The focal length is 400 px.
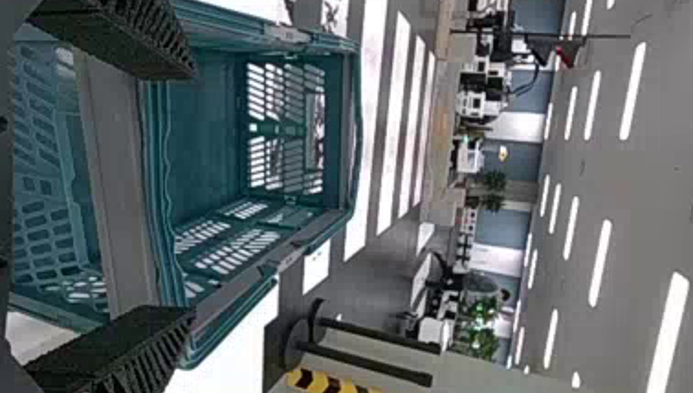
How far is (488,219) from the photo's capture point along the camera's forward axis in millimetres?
14319

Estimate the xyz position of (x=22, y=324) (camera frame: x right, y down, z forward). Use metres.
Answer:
(-0.242, 0.095, 0.294)

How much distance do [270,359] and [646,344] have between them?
12.290 feet

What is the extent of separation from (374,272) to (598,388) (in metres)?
3.309

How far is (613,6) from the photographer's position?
6745mm

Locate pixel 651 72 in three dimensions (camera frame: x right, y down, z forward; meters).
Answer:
(3.643, -1.481, 4.702)

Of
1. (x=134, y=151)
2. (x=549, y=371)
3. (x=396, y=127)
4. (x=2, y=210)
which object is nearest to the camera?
(x=2, y=210)

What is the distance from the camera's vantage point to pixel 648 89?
471.8cm

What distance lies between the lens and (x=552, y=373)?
7.307 m

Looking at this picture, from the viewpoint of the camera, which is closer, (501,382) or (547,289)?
(501,382)

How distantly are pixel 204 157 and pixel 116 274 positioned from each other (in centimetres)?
26.0

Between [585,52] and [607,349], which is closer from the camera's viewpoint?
[607,349]

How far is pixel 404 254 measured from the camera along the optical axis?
5.785 meters

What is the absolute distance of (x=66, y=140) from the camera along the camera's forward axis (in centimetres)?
21.7

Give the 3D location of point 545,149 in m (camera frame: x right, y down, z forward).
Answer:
(6.344, -1.498, 12.648)

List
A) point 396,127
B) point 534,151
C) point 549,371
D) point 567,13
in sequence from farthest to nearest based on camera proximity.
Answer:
point 534,151 > point 567,13 > point 549,371 > point 396,127

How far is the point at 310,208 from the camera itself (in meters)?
0.483

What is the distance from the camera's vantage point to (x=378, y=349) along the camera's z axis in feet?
9.942

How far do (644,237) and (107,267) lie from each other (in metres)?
5.255

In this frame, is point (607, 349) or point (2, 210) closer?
point (2, 210)

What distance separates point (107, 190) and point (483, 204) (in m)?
14.876

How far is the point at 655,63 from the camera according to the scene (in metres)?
4.609

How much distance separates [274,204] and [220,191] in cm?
6.6
